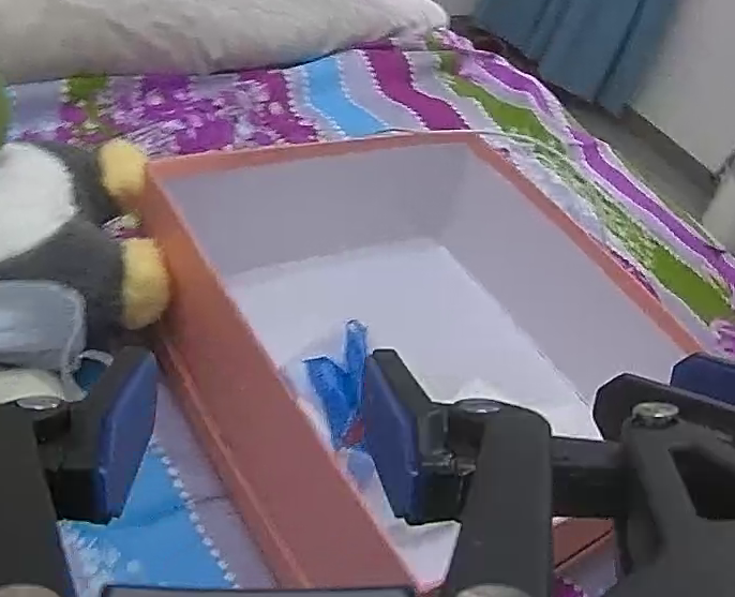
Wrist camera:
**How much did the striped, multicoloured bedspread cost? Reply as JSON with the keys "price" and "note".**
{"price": null, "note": "I can't tell the price from the photo."}

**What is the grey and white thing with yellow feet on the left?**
A plush toy

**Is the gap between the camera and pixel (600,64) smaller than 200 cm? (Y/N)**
N

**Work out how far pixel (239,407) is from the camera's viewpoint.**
45.8 cm

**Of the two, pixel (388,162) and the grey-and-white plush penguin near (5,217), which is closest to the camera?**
The grey-and-white plush penguin near (5,217)

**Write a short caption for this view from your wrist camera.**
Gripper over an open box on a bed

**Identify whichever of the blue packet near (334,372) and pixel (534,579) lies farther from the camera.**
The blue packet near (334,372)

